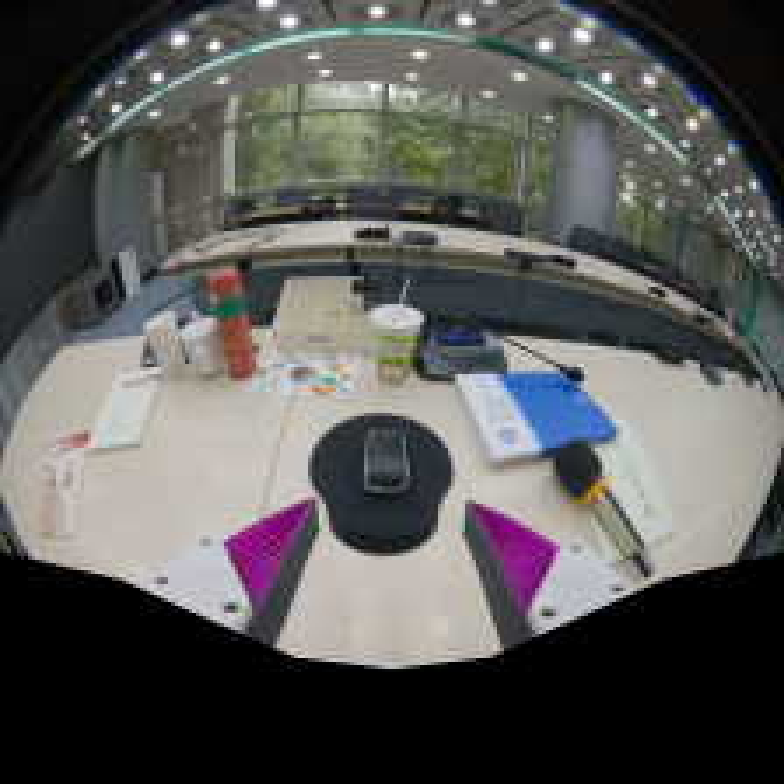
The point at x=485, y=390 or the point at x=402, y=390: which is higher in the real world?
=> point at x=485, y=390
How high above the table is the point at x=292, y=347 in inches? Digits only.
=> 0.6
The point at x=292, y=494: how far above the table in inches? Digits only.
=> 0.0
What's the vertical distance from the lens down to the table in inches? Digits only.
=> 14.5
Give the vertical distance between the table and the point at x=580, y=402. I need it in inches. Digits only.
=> 1.2
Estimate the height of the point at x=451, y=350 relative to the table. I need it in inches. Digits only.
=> 1.5
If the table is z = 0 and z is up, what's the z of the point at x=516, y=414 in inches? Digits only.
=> 1.1
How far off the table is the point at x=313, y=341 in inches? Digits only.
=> 1.2
